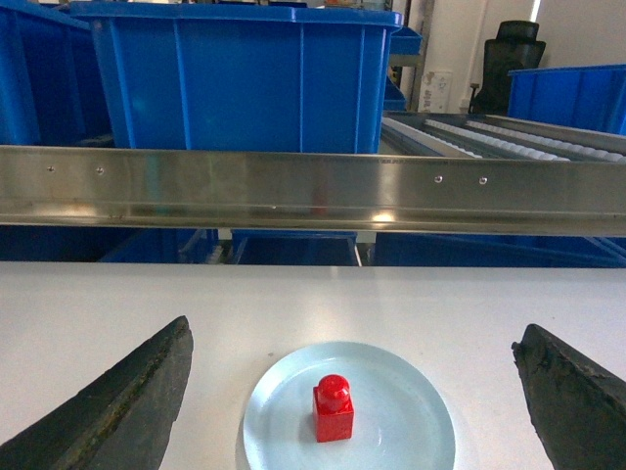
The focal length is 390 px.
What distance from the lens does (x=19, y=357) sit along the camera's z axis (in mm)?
417

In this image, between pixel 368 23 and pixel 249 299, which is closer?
pixel 368 23

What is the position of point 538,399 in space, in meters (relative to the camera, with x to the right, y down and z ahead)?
(0.051, 0.037, 0.091)

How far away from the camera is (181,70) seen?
1.415ft

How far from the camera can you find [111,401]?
0.068 meters

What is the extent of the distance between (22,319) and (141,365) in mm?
507

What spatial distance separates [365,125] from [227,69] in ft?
0.552

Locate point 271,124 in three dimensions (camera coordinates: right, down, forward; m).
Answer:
(-0.057, -0.138, 0.459)

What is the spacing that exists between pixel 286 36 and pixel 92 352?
40.3 centimetres

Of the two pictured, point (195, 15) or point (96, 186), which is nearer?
point (195, 15)

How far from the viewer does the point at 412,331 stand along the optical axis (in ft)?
1.547

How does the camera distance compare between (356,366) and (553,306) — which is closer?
(356,366)

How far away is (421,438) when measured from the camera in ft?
1.123

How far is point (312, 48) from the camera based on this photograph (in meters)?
0.427

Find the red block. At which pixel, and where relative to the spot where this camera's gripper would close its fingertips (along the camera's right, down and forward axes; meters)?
(333,409), offset (0.001, 0.117, 0.226)

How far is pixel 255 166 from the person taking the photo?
46.7 centimetres

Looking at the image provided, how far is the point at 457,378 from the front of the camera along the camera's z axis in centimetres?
40.8

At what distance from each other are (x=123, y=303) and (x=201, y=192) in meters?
0.176
